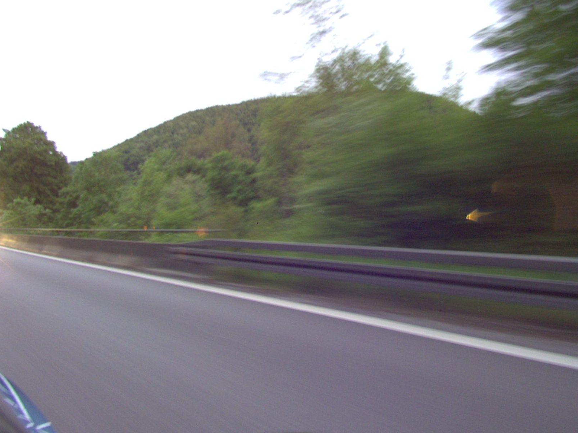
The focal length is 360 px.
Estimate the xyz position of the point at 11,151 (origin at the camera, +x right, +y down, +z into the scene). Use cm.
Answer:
(-4216, -969, 5612)

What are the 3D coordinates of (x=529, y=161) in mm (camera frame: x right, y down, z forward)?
(5050, -1115, 7398)

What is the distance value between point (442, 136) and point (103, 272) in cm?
1015

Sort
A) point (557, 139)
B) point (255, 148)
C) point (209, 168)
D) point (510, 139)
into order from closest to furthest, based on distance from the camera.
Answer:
point (557, 139) → point (510, 139) → point (209, 168) → point (255, 148)

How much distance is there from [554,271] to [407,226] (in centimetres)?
548

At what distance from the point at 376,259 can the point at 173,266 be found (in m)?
5.62

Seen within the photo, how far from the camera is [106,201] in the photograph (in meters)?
45.2

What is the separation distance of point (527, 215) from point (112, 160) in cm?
4873

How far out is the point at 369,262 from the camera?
6.57 metres

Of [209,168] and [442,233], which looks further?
[209,168]

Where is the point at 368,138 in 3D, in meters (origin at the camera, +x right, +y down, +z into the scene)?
(2.04, -1.94, 9.12)

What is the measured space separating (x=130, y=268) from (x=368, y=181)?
24.8ft

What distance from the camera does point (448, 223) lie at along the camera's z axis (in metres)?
10.4

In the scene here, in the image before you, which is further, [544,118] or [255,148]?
[255,148]

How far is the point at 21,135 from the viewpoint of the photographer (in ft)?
193

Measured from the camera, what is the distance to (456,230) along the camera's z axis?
10256 millimetres

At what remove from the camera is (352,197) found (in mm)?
9761

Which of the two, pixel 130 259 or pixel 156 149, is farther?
pixel 156 149

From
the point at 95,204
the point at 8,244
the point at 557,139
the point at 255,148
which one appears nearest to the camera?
the point at 557,139

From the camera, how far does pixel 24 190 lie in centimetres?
5550

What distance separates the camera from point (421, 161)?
30.2ft

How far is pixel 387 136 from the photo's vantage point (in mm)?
9707

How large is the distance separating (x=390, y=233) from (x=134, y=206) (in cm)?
3875
